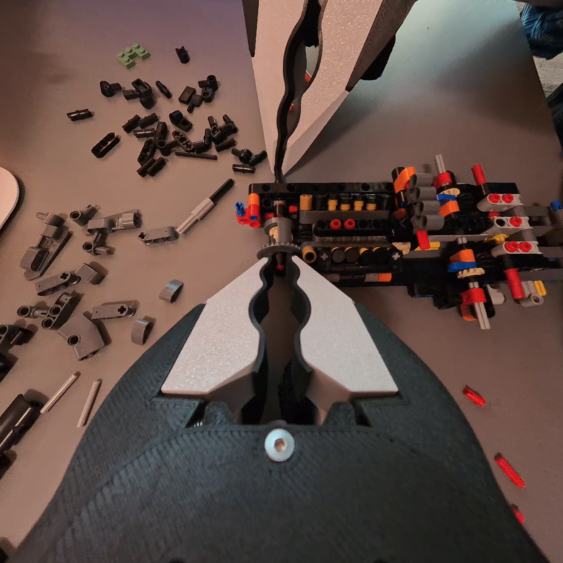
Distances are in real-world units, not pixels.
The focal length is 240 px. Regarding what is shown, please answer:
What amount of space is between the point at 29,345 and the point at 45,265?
51mm

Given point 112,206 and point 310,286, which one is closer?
point 310,286

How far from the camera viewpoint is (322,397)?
0.069 metres

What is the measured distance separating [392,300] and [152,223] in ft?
0.579

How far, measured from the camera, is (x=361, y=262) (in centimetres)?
13.4

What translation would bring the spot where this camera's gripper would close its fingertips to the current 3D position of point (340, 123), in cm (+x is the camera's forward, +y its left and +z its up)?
(4.7, -5.0, 11.7)

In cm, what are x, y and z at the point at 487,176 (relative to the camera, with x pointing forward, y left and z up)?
(18.8, -16.4, 8.4)

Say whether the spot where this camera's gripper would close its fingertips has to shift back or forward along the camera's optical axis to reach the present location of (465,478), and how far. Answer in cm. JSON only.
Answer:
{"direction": "back", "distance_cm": 10.4}

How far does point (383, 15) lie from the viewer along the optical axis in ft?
0.370

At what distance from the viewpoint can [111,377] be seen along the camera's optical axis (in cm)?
14.1

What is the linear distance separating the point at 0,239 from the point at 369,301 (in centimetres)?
25.6

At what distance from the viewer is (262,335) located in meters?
0.080

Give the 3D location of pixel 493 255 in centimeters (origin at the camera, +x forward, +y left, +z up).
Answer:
(13.7, -12.2, 1.5)

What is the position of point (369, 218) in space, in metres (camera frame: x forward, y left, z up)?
(0.139, -0.052, 0.037)

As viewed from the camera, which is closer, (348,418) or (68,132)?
(348,418)

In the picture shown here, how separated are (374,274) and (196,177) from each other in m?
0.147

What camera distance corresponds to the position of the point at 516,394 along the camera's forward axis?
0.474 ft

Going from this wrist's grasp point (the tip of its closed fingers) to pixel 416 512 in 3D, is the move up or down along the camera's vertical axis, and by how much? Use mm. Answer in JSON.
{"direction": "down", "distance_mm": 55}

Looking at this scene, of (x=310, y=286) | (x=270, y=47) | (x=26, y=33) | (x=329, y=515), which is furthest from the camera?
(x=26, y=33)

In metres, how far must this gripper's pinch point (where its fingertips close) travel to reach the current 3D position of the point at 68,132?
0.202

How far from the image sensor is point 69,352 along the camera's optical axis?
14.4 centimetres

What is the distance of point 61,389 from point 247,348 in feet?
0.448

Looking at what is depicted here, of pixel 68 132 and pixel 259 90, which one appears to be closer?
pixel 259 90

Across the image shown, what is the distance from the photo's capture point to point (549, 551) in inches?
4.87

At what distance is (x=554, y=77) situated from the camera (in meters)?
1.111

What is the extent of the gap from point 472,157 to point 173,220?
0.241 m

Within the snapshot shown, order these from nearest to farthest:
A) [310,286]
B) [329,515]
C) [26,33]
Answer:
[329,515] < [310,286] < [26,33]
